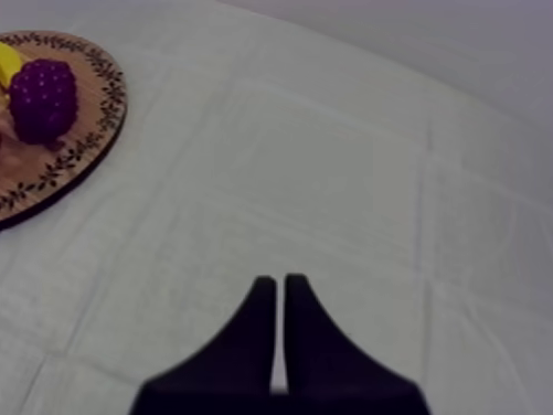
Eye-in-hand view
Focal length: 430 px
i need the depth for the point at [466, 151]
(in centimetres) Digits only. 48.4
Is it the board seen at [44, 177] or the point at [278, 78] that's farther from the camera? point at [278, 78]
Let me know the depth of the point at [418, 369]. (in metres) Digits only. 0.284
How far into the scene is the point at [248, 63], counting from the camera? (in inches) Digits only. 19.4
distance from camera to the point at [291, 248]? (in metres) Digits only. 0.333
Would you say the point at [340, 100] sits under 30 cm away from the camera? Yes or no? No.
